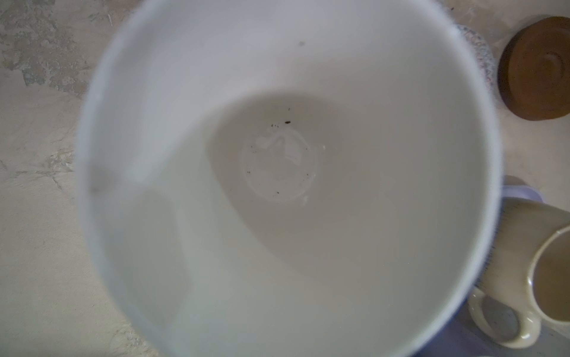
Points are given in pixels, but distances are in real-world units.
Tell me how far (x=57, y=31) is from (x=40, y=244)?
23.4cm

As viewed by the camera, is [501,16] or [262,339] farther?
[501,16]

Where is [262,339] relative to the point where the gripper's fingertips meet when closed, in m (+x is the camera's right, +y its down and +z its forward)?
(-0.004, -0.008, -0.041)

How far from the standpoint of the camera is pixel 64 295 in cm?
24.6

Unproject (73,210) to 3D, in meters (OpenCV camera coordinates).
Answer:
(-0.242, 0.042, 0.238)

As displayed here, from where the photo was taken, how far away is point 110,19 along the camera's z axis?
225 mm

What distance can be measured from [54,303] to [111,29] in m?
0.318

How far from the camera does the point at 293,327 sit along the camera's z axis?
6.3cm

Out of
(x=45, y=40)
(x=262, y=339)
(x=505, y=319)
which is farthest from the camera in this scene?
(x=45, y=40)

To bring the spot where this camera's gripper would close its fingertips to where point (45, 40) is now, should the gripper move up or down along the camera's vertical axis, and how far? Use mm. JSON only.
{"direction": "up", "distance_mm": 191}

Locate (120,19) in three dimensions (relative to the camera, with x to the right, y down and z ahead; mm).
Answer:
(-176, -163, 225)

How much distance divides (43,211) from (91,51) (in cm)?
18.5

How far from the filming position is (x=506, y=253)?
0.169 metres

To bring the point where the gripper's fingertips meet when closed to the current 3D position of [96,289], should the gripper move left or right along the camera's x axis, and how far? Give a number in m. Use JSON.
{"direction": "left", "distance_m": 0.222}

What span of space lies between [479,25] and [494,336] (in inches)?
12.57

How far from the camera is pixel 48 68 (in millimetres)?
227

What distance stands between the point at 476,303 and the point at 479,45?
27.4 cm

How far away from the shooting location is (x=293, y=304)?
2.78 inches

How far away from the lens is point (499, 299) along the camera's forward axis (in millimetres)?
185

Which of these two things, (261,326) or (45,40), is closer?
(261,326)

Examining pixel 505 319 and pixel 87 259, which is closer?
pixel 505 319

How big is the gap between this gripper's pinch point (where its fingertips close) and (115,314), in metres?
0.279

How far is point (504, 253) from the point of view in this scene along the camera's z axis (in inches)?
6.67

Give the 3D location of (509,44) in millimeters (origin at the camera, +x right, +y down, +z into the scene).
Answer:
(281, -144, 238)

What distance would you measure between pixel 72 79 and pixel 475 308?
51.0 cm

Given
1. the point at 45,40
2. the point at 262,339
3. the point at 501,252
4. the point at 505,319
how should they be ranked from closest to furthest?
the point at 262,339, the point at 501,252, the point at 505,319, the point at 45,40

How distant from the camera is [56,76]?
0.746ft
